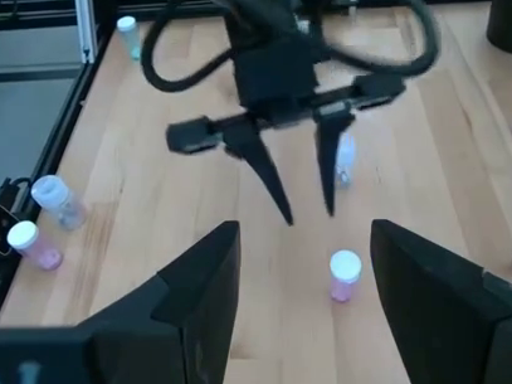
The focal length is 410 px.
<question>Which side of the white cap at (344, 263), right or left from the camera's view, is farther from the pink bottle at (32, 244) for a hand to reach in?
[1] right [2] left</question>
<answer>1</answer>
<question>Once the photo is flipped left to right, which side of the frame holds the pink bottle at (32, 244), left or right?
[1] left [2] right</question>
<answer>2</answer>
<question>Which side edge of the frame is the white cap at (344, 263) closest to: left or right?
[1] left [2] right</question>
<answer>2</answer>
